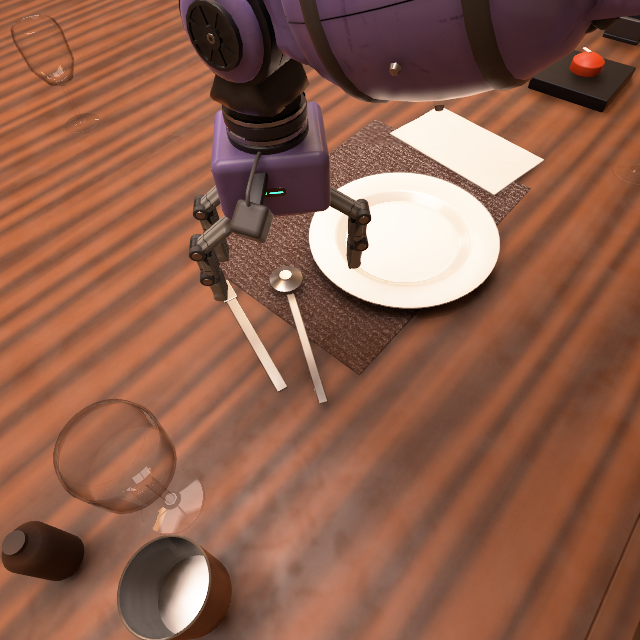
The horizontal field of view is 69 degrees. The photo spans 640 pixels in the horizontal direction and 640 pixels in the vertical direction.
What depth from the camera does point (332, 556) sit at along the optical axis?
1.422 ft

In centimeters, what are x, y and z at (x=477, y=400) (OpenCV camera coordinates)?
(17.6, 9.0, 51.6)

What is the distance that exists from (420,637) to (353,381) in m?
0.249

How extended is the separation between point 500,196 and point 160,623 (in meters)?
0.677

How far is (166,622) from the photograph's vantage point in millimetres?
401

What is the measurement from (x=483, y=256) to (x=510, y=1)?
46.3cm

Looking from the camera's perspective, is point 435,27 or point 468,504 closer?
point 435,27

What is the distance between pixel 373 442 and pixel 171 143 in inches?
24.95

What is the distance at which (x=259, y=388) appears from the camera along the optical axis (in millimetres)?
536

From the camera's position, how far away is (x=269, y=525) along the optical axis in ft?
1.480

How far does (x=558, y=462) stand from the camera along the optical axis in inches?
18.66

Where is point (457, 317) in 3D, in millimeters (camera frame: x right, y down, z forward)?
(172, -3, 581)

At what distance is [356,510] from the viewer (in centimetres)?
45.6

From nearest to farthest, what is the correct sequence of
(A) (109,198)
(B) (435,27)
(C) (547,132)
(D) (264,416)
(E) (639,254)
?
(B) (435,27) → (D) (264,416) → (E) (639,254) → (A) (109,198) → (C) (547,132)

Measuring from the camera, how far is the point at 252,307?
23.75 inches

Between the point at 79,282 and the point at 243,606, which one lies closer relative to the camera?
the point at 243,606

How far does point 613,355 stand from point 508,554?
0.268 m

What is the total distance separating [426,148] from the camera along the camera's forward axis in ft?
2.520

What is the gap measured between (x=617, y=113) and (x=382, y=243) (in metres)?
0.530

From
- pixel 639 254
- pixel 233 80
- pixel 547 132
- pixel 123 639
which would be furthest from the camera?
pixel 547 132

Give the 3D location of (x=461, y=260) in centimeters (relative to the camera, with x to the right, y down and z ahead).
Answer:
(18.8, -7.9, 61.4)

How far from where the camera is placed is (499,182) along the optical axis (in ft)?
2.338

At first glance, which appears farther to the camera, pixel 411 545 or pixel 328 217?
pixel 328 217
